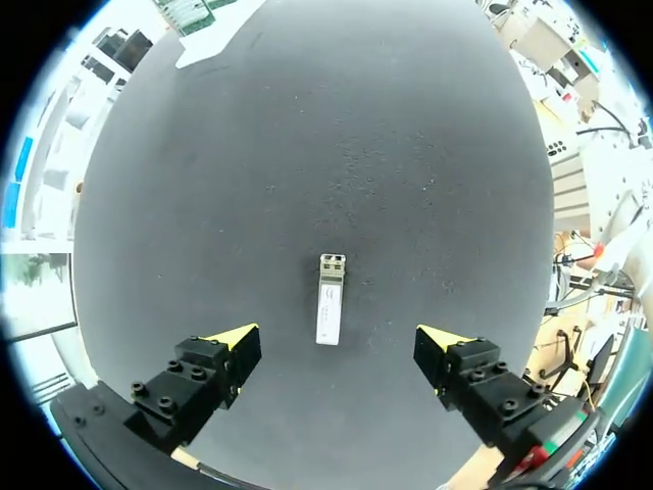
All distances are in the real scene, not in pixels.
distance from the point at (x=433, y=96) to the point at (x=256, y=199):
0.164 meters
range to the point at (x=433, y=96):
0.132 meters
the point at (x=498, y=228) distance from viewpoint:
0.128 meters
